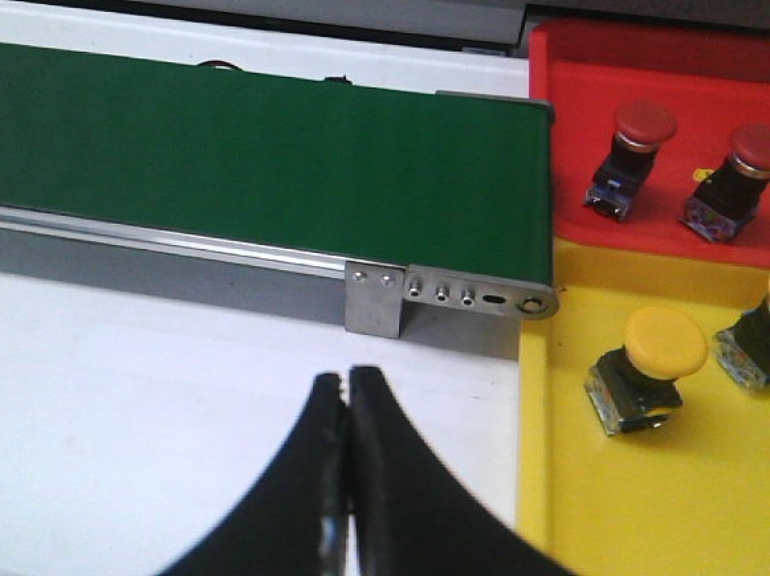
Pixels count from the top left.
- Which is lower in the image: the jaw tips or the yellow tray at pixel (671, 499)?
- In the image, the yellow tray at pixel (671, 499) appears lower than the jaw tips.
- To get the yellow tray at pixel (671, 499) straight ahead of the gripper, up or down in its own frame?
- In the gripper frame, the vertical direction toward the yellow tray at pixel (671, 499) is down.
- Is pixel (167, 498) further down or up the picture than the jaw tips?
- Pixel (167, 498) is further down in the picture.
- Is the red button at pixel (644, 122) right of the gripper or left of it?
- Right!
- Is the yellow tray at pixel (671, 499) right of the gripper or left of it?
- Right!
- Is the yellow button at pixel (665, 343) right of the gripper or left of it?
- Right!
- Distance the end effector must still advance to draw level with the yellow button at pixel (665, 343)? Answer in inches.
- Around 6.9 in to go.
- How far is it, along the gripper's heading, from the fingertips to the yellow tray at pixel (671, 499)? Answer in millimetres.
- It's 173 mm.
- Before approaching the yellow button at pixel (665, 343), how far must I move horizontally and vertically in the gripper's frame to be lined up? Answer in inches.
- It's 5.8 in right and 3.2 in down in the gripper's frame.
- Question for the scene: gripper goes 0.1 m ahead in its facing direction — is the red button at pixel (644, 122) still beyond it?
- Yes
